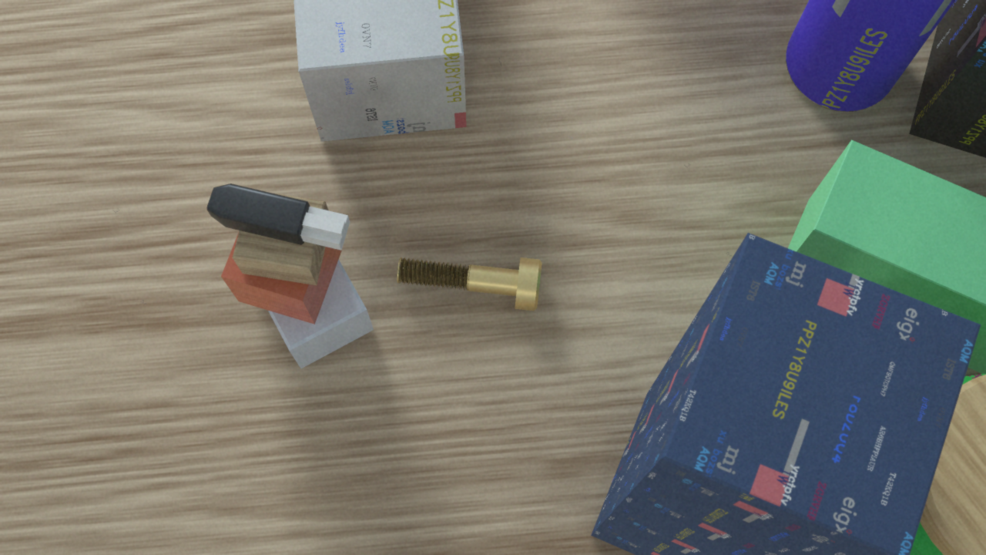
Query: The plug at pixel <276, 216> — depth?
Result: Roughly 16.5 inches from the viewpoint.
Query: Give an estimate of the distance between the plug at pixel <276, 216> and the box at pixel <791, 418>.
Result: Somewhere around 8.2 inches.
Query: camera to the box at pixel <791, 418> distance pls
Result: Somewhere near 11.6 inches.
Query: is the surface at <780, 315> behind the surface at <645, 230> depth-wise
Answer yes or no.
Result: No.
